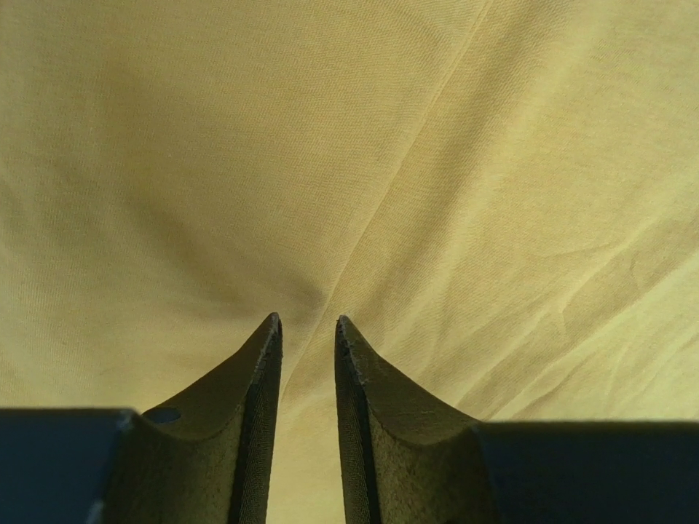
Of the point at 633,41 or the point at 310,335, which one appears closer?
the point at 633,41

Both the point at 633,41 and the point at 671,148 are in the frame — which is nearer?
the point at 633,41

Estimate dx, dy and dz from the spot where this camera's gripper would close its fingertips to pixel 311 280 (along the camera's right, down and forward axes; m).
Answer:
(0.000, -0.014, 0.008)

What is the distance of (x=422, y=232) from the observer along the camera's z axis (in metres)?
0.152

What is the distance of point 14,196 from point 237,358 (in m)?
0.079

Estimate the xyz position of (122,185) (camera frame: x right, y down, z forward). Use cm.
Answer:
(-6.3, -2.1, 12.6)

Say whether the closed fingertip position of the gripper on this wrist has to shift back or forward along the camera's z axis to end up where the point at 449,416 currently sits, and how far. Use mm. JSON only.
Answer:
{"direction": "back", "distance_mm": 71}

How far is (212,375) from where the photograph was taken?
93mm

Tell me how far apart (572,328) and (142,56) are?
0.174 metres

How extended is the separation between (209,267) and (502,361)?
12.1 centimetres

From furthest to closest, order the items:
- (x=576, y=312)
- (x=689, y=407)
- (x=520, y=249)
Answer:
(x=689, y=407)
(x=576, y=312)
(x=520, y=249)

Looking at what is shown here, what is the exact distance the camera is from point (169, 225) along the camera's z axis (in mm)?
136

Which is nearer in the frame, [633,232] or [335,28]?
[335,28]

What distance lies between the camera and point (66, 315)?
0.478ft

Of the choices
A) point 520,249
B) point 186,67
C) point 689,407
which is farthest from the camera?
point 689,407

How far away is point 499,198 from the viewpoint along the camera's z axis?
0.149m

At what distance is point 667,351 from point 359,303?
137 mm

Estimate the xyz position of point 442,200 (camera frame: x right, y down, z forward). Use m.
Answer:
(0.028, -0.019, 0.147)

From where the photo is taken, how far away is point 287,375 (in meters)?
0.180

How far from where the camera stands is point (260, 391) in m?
0.090

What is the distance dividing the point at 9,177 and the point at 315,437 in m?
0.152

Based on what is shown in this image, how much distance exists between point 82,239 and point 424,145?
4.04 inches

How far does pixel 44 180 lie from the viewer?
0.121m

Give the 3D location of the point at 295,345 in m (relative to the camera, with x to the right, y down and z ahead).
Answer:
(-0.020, 0.031, 0.172)

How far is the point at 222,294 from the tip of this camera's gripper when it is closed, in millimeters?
31

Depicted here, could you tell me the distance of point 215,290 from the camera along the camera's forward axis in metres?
0.152

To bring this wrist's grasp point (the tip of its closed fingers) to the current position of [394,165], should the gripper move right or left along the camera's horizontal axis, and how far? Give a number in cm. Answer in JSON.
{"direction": "right", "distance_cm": 2.6}
